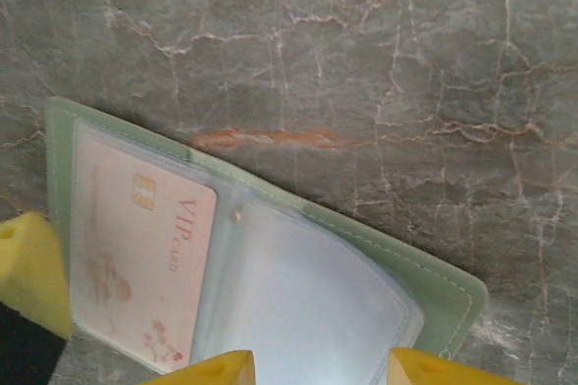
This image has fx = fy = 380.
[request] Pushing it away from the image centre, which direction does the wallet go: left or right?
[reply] Left.
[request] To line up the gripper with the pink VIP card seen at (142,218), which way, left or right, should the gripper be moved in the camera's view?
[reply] Left.
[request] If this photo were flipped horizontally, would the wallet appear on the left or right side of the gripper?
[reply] Right.
